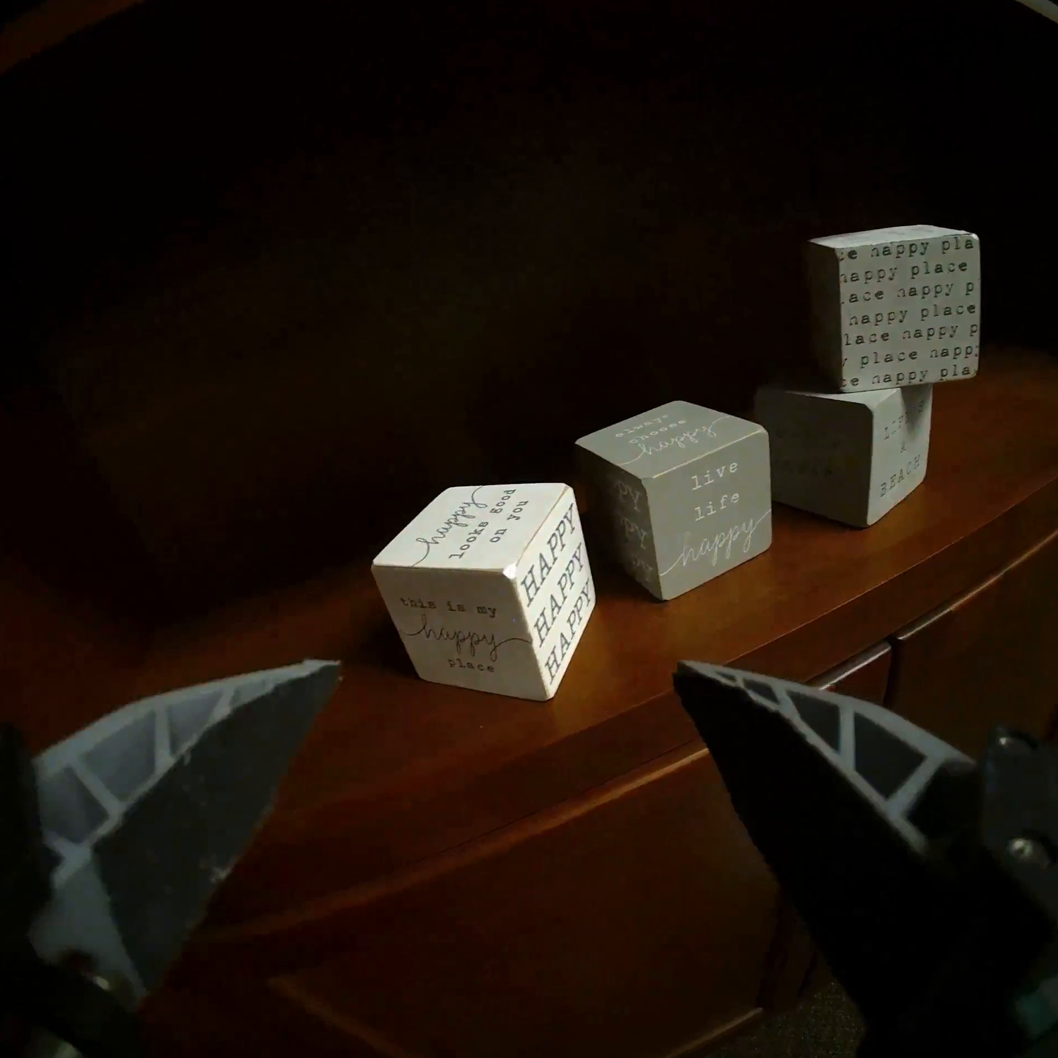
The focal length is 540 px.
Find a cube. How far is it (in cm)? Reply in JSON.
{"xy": [486, 578], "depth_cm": 22.3}
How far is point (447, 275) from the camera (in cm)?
41.6
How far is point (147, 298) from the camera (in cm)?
36.5
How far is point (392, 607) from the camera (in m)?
0.259
